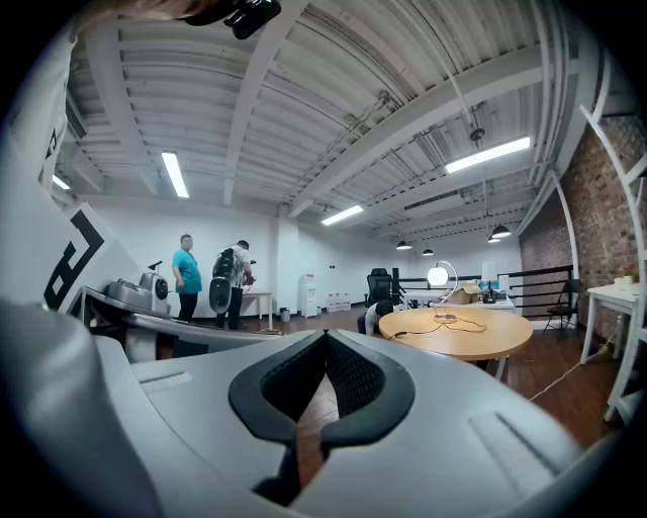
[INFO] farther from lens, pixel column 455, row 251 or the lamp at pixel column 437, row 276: pixel column 455, row 251
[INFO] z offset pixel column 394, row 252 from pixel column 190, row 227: 3.8 m
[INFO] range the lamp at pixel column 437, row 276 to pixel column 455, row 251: 5.6 m
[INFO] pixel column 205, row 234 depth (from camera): 3.0 m
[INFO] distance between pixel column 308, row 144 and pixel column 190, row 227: 3.1 m
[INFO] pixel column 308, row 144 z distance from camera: 2.0 m
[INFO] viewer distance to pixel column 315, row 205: 4.2 m
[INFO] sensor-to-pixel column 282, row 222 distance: 3.9 m
